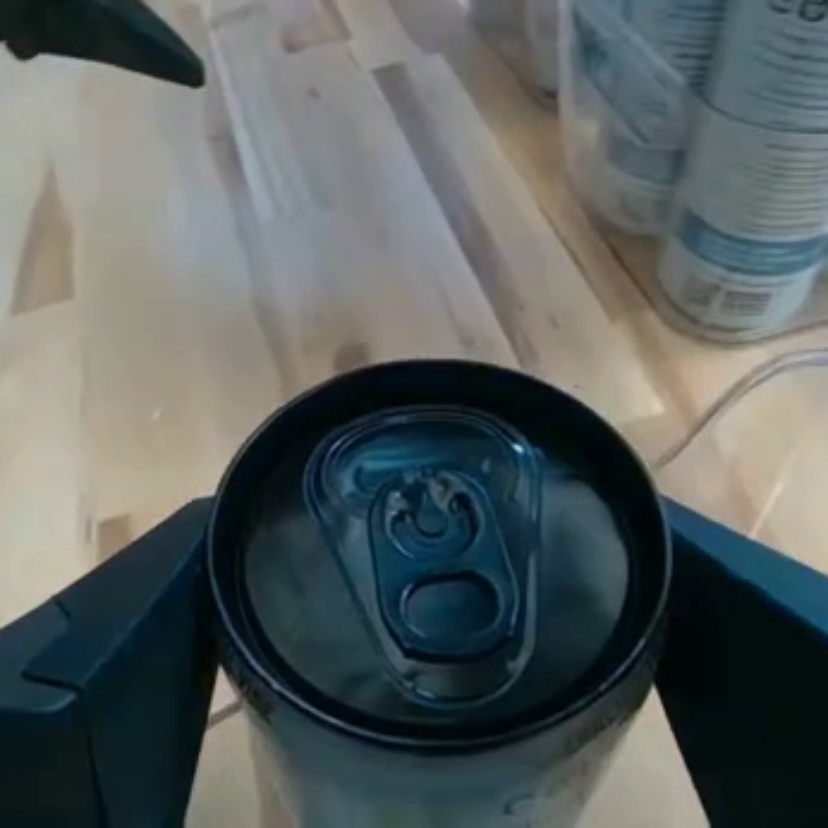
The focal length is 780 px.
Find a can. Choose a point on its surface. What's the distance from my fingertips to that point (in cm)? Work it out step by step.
Where the fingertips would meet: at (437, 532), depth ~ 10.9 cm
Can: at (436, 539), depth ~ 9.0 cm
Forward = object depth - fingertip depth = 9.0 - 10.9 = -1.9 cm
Right of the fingertips ~ -0.2 cm
Down from the fingertips ~ -0.2 cm
Straight-line distance = sqrt(forward**2 + right**2 + down**2) = sqrt((-1.9)**2 + (-0.2)**2 + (-0.2)**2) = 1.9 cm
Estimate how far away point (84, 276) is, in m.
0.38
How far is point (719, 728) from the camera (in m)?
0.08
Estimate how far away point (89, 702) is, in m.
0.06
